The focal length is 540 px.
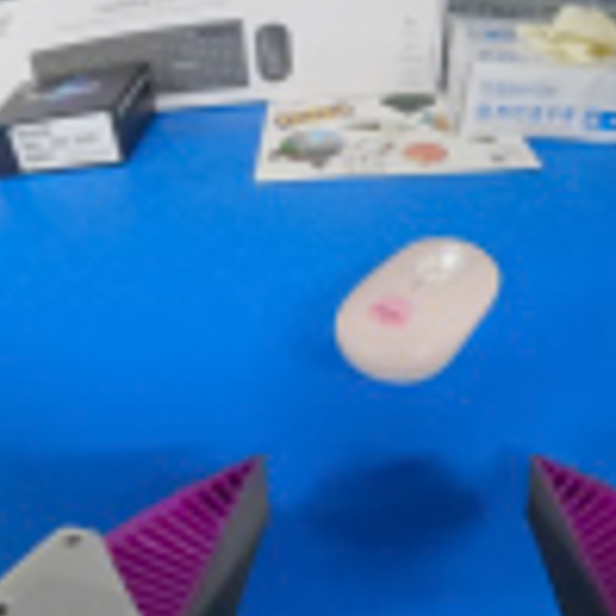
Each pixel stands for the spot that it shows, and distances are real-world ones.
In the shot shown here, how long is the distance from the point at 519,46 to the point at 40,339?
40.2 cm

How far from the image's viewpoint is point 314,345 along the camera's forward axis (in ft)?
0.902

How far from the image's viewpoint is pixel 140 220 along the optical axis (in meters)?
0.366

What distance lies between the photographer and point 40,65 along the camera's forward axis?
1.472 feet

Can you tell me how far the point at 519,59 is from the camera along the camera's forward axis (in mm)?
361

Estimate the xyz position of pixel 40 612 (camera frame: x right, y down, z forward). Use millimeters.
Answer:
(-49, 55, 75)

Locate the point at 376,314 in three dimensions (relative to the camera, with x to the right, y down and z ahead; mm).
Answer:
(30, 3, 242)

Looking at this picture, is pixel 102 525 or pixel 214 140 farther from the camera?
pixel 214 140

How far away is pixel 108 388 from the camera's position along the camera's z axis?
0.265 metres

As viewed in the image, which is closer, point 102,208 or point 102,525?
point 102,525

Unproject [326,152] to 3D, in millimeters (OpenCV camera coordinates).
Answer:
(13, -118, 406)

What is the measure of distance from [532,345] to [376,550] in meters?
0.131

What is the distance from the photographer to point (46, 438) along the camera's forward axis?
0.245 m

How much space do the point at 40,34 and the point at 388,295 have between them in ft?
1.407

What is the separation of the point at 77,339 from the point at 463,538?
0.224m

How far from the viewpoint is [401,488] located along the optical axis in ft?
0.708

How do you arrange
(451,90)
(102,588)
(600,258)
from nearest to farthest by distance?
(102,588)
(600,258)
(451,90)

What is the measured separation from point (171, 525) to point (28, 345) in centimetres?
21.9

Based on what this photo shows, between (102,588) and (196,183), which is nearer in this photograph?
(102,588)

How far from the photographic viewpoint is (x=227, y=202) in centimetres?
37.0

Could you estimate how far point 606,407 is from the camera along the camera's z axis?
22.8cm

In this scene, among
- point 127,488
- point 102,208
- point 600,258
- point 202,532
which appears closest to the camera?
point 202,532

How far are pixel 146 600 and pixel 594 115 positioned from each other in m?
0.441
